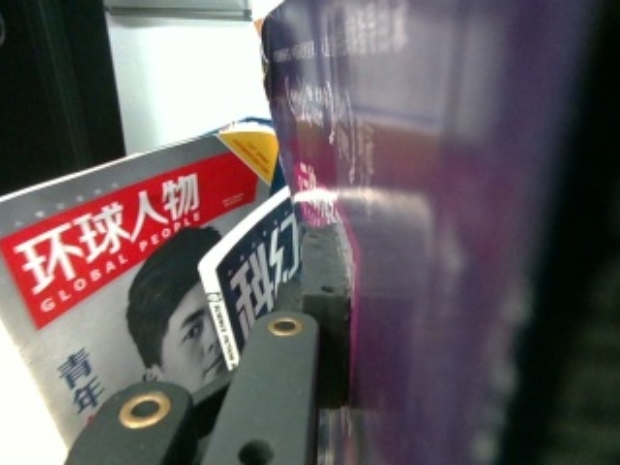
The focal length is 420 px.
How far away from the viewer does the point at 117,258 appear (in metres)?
0.247

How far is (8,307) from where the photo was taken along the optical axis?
19.4 centimetres

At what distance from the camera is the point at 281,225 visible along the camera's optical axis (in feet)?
0.778

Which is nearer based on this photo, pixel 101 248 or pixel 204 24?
pixel 101 248

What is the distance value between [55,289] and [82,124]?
158.0cm

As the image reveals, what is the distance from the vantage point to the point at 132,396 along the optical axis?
0.210ft

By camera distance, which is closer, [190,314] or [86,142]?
[190,314]

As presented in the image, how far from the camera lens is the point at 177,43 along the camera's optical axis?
1.574 meters

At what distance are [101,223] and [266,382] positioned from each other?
204 millimetres

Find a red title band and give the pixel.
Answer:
(111, 241)

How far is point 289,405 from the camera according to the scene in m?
0.060

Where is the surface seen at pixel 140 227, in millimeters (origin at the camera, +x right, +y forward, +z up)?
(-104, 259, 3)

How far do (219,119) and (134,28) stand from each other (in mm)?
466

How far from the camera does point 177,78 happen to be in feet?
5.364

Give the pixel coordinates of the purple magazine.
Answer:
(448, 241)

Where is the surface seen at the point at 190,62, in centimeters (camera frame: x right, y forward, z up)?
(-44.7, 158.6, 63.9)

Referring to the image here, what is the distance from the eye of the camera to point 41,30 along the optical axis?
1.377m

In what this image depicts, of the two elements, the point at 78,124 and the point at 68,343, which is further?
the point at 78,124

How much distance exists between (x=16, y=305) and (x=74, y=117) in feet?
5.164
